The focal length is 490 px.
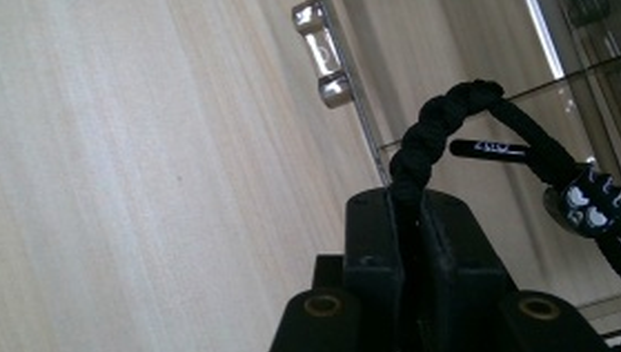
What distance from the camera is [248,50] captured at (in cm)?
19.2

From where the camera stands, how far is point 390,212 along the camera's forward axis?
0.282 ft

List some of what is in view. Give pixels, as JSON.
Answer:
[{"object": "black braided cord", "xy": [439, 125]}]

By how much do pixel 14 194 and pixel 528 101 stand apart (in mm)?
202

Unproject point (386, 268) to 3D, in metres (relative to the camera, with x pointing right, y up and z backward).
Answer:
(0.011, -0.014, -0.072)

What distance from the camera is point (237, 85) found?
19.2 centimetres

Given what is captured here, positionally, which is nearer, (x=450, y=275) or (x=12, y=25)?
(x=450, y=275)

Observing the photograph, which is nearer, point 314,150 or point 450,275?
point 450,275

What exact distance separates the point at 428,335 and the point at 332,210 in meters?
0.11

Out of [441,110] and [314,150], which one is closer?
[441,110]

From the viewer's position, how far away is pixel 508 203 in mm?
182

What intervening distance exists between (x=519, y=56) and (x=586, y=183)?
119mm

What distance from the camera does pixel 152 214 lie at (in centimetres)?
19.1

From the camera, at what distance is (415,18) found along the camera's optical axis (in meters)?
0.19

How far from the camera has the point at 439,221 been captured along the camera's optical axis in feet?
0.27

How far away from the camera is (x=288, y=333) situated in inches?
2.48

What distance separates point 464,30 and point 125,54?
13.2cm

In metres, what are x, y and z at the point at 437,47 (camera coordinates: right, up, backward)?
(0.050, 0.050, -0.187)
